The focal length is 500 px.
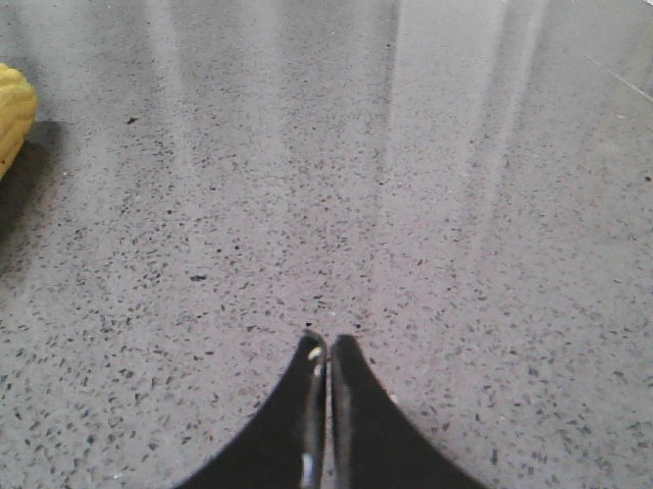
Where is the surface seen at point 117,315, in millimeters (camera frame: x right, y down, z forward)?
(-76, 29, 179)

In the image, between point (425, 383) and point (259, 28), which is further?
point (259, 28)

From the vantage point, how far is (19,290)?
0.615 ft

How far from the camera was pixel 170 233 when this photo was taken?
0.711ft

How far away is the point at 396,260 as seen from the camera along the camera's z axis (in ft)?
0.678

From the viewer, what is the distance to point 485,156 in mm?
280

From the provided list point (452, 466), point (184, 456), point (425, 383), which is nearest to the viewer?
point (452, 466)

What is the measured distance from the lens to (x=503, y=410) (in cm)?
15.2

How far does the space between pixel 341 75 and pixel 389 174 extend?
0.473 ft

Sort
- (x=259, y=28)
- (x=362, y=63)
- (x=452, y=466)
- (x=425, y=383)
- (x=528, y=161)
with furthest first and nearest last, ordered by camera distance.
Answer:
(x=259, y=28)
(x=362, y=63)
(x=528, y=161)
(x=425, y=383)
(x=452, y=466)

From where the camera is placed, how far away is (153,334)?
0.172 metres

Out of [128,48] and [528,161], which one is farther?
[128,48]

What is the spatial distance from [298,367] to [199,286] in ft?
0.343

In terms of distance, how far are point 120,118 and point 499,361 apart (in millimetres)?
256

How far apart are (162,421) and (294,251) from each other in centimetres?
8.6

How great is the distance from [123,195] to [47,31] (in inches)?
11.74

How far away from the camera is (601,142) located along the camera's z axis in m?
0.297

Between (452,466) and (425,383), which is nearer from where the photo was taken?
(452,466)

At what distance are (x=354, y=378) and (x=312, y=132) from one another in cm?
22.4

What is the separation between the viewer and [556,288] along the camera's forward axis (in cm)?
19.6

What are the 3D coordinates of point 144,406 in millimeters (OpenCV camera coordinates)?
(-56, 52, 150)

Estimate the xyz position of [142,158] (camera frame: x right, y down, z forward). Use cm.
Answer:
(-10.1, -4.0, 26.8)

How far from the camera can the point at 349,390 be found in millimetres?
88
